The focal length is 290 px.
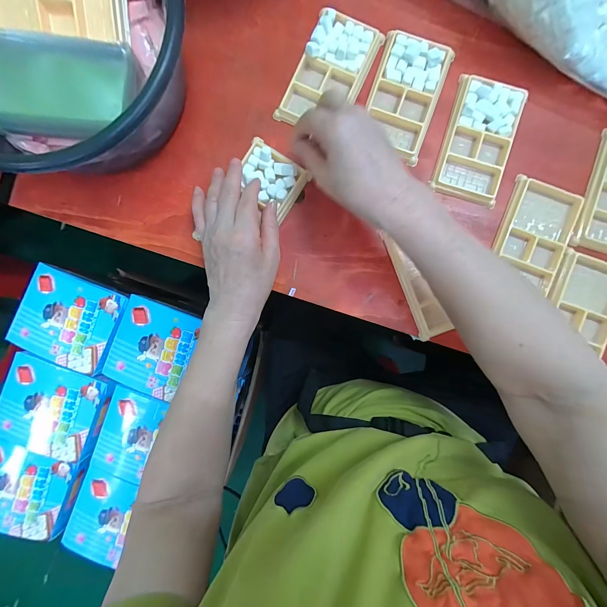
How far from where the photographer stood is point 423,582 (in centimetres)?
18.0

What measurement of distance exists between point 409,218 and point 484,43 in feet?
0.916

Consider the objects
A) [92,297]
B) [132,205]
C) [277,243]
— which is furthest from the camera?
[92,297]

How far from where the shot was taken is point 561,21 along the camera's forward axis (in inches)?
11.19

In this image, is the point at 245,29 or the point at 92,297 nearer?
the point at 245,29

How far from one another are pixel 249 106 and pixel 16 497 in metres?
0.719

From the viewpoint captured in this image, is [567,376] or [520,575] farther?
[567,376]

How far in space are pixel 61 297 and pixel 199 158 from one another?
35.8cm

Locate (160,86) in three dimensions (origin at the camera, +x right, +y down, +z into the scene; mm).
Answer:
(-124, -188, 251)

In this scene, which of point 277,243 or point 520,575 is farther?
point 277,243

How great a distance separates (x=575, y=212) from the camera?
33.2 cm

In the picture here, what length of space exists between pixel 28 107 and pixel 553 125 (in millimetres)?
573

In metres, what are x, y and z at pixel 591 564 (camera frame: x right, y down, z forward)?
(0.181, 0.164, 0.182)

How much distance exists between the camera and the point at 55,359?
481 millimetres

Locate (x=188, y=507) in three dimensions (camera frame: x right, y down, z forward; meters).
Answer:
(-0.113, 0.201, 0.286)

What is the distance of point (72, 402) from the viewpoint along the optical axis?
0.492 metres

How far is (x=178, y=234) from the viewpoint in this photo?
1.133ft

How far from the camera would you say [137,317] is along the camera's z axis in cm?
49.1

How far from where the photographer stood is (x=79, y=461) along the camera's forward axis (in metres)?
0.493

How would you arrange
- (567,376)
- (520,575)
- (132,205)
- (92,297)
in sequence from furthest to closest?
(92,297) > (132,205) > (567,376) > (520,575)

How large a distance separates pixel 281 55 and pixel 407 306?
33.2 cm

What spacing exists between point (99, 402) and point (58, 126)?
413 millimetres

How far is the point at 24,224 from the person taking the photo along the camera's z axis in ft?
2.738
